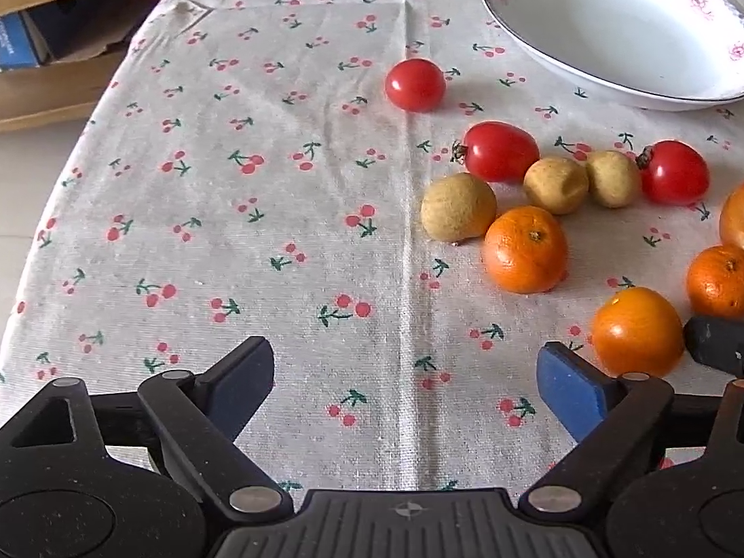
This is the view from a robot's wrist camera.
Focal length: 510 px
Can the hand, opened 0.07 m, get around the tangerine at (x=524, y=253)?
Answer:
Yep
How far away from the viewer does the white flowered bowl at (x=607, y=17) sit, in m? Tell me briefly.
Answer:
Approximately 0.298 m.
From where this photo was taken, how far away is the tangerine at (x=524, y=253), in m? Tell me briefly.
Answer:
Maybe 0.177 m.
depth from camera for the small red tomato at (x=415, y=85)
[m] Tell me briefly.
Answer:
0.237 m or so.
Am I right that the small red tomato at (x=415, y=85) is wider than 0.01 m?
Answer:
Yep
